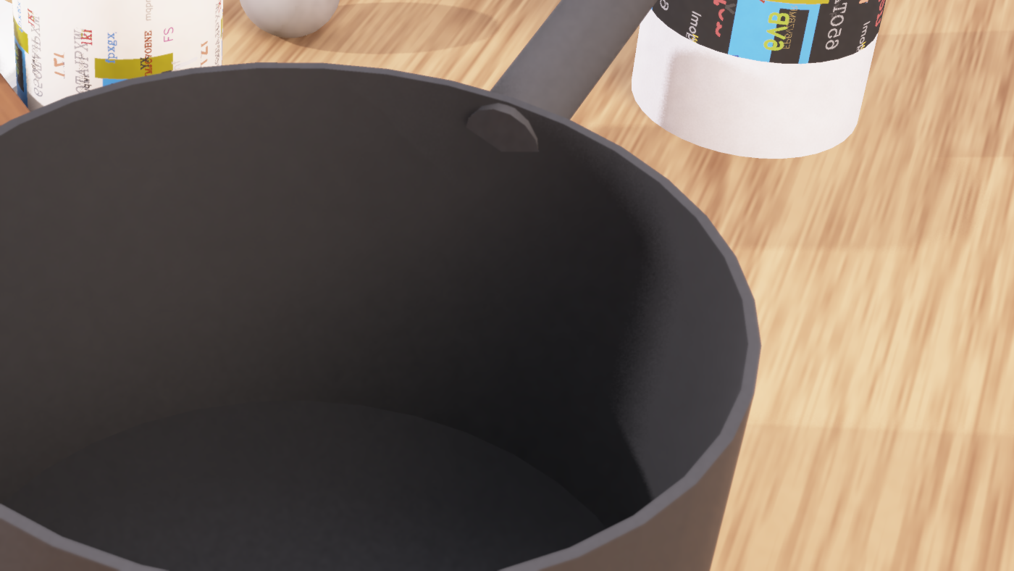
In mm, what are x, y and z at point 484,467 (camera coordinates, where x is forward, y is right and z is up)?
(576, -7, -52)

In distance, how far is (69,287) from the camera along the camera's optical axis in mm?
533

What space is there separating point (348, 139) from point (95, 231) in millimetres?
72

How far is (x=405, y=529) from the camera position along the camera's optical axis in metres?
0.552

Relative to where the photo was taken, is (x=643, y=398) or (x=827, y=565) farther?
(x=827, y=565)

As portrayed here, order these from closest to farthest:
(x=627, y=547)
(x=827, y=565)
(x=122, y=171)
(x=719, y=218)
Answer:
(x=627, y=547), (x=122, y=171), (x=827, y=565), (x=719, y=218)

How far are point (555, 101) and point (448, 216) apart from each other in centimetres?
4.5

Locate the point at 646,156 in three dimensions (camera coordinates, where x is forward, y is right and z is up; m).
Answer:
(0.730, 0.051, 0.047)

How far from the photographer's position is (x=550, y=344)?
0.554 m

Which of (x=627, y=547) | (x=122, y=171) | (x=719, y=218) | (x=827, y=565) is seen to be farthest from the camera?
(x=719, y=218)

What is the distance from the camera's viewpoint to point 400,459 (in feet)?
1.888

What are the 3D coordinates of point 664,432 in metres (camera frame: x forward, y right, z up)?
(0.520, 0.041, -0.038)

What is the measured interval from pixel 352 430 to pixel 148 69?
0.436 feet

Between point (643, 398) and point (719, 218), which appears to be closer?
point (643, 398)

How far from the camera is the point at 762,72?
0.716 meters

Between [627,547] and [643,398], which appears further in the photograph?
[643,398]

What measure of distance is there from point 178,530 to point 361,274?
0.287ft

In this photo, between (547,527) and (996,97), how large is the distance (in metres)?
0.328

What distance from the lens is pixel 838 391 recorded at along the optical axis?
2.060ft

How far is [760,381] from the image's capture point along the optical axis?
62.8 cm

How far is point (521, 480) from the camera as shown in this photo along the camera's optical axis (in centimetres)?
57.4

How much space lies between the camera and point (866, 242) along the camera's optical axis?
698mm

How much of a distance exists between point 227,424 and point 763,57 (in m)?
0.248
